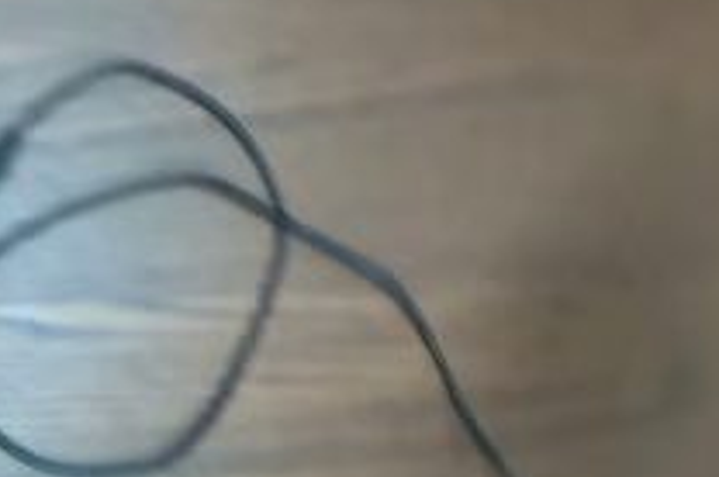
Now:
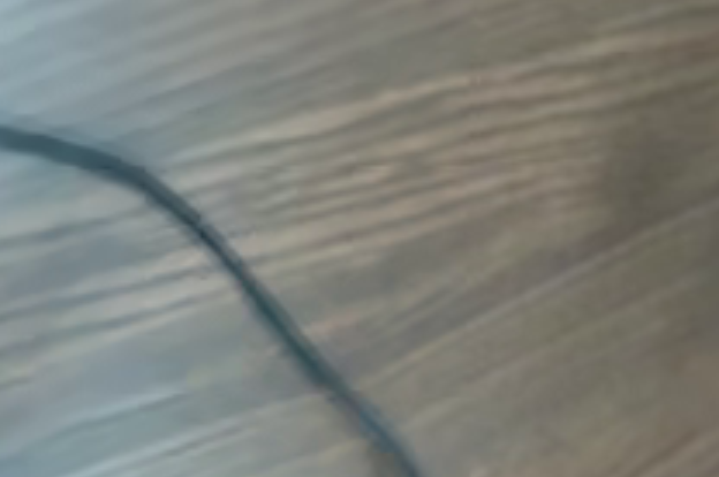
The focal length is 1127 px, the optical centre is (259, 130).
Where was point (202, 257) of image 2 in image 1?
[422, 351]
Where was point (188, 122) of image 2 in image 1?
[427, 271]
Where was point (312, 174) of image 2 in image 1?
[491, 321]
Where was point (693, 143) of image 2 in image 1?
[716, 367]
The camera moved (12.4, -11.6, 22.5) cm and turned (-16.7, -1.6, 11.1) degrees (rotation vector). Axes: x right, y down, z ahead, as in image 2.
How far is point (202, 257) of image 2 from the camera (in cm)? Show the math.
In image 1: (422, 351)
Lens distortion: small
With the camera's turn undone = (422, 351) rotated by (16.7, 1.6, -11.1) degrees = (460, -17)
Shift in y = -17 - 257 = -274 px
Pixels from centre = -17 - 130 = -147 px
Depth = (focal length * move down - pixels from centre * move ahead) / shift = (1127 * (-11.6) - (-147) * 22.5) / (-274) = (-13073.2 - (-3307.5)) / (-274) = -9765.7 / (-274) = 35.6 cm
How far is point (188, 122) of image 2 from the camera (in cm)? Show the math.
In image 1: (427, 271)
Lens distortion: small
With the camera's turn undone = (427, 271) rotated by (16.7, 1.6, -11.1) degrees = (453, -97)
Shift in x = 453 - 188 = 265 px
Pixels from centre = 453 - 259 = 194 px
Depth = (focal length * move right - pixels from centre * move ahead) / shift = (1127 * 12.4 - 194 * 22.5) / 265 = (13974.8 - 4365) / 265 = 9609.8 / 265 = 36.3 cm
